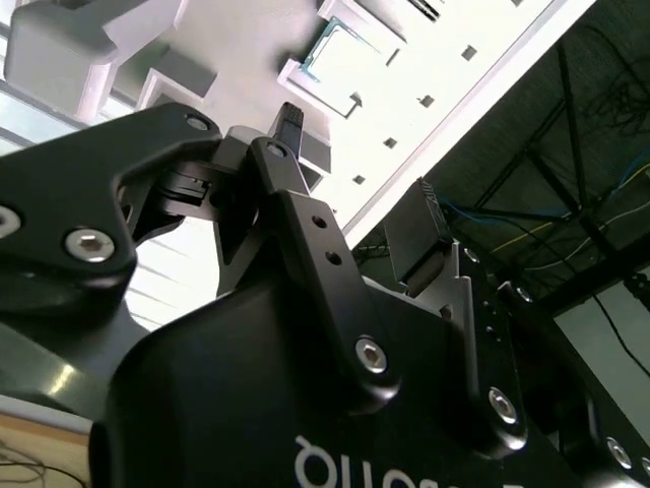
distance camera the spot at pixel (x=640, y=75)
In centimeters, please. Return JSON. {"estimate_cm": 108.1}
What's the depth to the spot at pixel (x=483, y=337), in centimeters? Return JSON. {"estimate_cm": 9.0}
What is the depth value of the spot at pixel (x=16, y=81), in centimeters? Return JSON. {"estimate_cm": 13.4}
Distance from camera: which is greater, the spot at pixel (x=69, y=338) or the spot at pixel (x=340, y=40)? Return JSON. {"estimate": "spot at pixel (x=340, y=40)"}
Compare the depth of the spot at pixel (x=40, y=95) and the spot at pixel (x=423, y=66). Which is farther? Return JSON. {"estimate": "spot at pixel (x=423, y=66)"}
